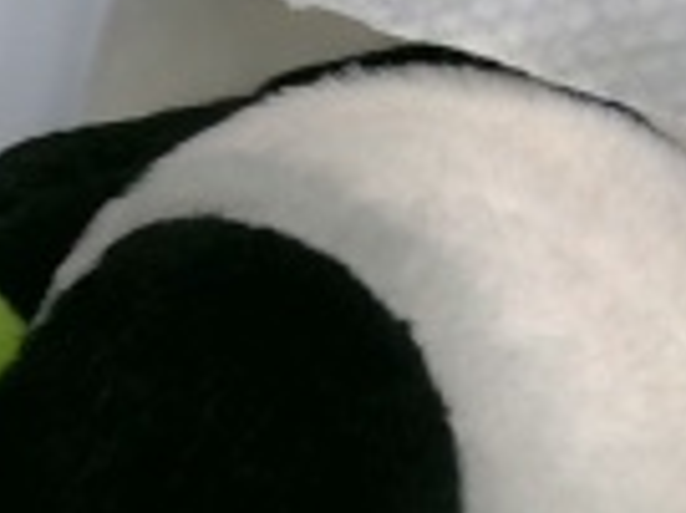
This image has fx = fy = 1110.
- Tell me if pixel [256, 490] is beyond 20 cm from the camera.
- No
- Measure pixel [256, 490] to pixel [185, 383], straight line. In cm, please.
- I'd say 1.5 cm.
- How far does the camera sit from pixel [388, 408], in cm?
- Somewhere near 11.4 cm.
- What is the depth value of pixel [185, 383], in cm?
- Roughly 11.8 cm from the viewpoint.
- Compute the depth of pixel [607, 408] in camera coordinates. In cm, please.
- It's 11.7 cm away.
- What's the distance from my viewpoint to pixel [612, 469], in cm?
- Approximately 11.4 cm.
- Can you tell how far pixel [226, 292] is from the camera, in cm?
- 12.3 cm from the camera.
